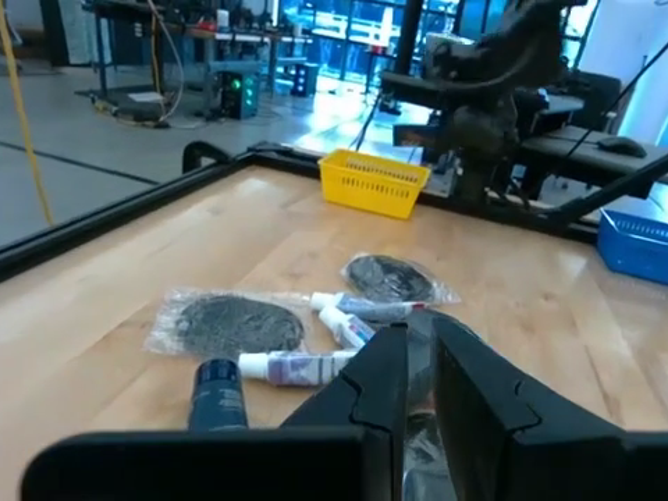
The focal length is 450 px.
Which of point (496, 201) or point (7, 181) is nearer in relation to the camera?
point (496, 201)

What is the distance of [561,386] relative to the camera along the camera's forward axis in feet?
1.145

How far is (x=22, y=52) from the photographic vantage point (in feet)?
14.634

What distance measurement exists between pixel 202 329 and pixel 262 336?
0.047 meters

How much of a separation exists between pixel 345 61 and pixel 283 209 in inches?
143.40

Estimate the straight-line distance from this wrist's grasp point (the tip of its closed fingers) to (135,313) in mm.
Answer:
321

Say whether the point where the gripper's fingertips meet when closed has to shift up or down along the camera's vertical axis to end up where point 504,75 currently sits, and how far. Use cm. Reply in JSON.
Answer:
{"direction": "up", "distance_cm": 20.0}

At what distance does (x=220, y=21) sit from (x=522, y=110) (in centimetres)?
331.4

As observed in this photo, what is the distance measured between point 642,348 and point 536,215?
30.1 cm

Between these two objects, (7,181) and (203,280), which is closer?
(203,280)

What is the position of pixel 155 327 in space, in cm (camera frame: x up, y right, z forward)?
(-6.0, -13.8, 36.1)

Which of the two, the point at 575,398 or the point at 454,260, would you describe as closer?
the point at 575,398

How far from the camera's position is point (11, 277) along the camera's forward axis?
1.311 ft

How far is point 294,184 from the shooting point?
72.2cm

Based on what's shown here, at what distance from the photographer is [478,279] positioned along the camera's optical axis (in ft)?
1.653

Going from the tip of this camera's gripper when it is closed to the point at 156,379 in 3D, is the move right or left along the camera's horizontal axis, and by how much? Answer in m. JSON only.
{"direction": "left", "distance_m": 0.138}

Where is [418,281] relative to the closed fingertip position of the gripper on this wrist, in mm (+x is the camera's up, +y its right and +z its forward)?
(-13, 69, 360)

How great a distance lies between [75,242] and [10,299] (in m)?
0.099

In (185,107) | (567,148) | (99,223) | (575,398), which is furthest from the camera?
(185,107)

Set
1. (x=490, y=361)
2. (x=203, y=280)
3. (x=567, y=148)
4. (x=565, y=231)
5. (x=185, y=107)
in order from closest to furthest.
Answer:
(x=490, y=361)
(x=203, y=280)
(x=565, y=231)
(x=567, y=148)
(x=185, y=107)

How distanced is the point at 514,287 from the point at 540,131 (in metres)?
0.770

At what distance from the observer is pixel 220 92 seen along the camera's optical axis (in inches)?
153.18

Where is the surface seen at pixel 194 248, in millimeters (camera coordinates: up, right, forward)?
(2, -145, 487)

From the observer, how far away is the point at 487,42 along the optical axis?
0.451 metres

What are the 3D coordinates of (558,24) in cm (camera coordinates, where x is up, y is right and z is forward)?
(21.2, 21.0, 40.3)

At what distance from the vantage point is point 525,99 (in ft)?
3.287

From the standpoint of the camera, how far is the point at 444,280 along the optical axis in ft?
1.608
